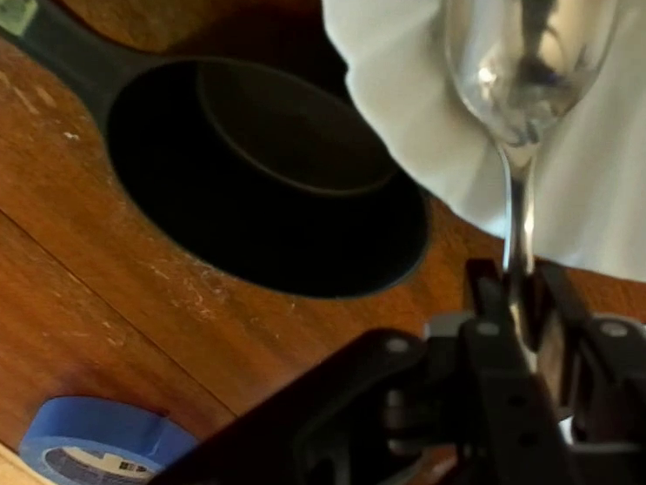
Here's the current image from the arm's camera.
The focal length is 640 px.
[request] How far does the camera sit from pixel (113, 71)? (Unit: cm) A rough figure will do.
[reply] 16
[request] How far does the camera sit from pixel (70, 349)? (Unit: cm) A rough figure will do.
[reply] 36
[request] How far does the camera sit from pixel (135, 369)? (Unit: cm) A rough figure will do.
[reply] 36
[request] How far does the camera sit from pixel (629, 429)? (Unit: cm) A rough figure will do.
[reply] 10
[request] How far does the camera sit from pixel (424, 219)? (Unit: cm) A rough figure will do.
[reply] 18
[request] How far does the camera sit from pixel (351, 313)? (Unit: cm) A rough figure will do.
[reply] 28
